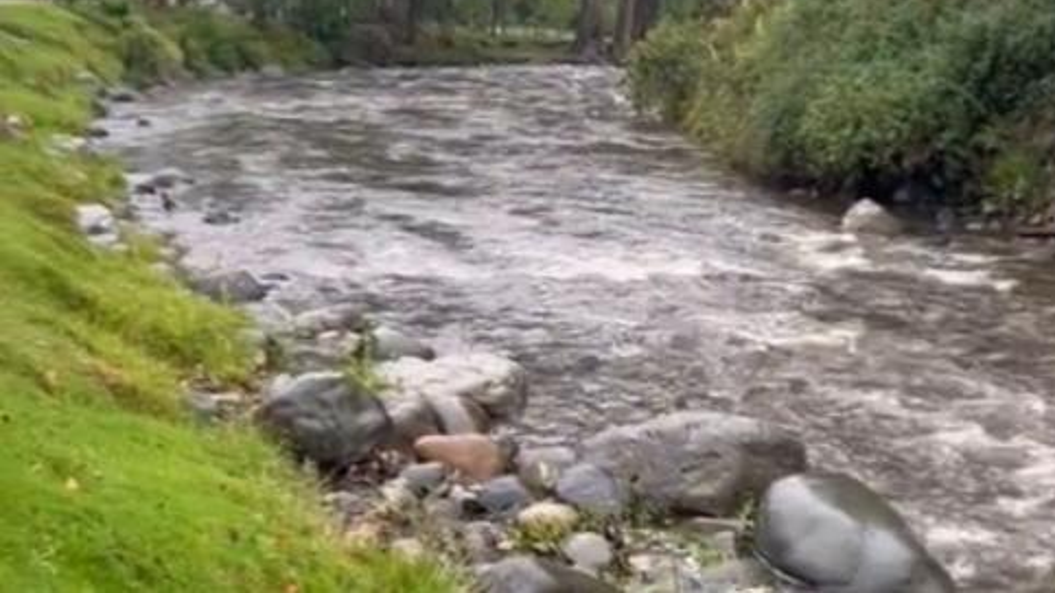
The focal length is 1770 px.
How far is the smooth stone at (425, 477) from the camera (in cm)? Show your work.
Opposite edges: (408, 489), (441, 464)
Physical span ≈ 25.7 cm
Span in the image = √((441 − 408)² + (489 − 464)²) = 41 px
Distance from the camera = focal length × physical span ÷ span in the image = 1770 × 25.7 ÷ 41 = 1109.5 cm
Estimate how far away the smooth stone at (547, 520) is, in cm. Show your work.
Opposite edges: (516, 522), (579, 517)
Physical span ≈ 36.0 cm
Span in the image = √((579 − 516)² + (522 − 517)²) = 63 px
Distance from the camera = focal length × physical span ÷ span in the image = 1770 × 36.0 ÷ 63 = 1011.4 cm
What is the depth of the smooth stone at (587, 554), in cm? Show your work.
Opposite edges: (561, 550), (613, 550)
Physical span ≈ 28.5 cm
Span in the image = 613 − 561 = 52 px
Distance from the camera = focal length × physical span ÷ span in the image = 1770 × 28.5 ÷ 52 = 970.1 cm
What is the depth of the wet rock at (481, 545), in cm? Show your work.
Opposite edges: (481, 520), (481, 564)
Physical span ≈ 24.8 cm
Span in the image = 564 − 520 = 44 px
Distance from the camera = focal length × physical span ÷ span in the image = 1770 × 24.8 ÷ 44 = 997.6 cm
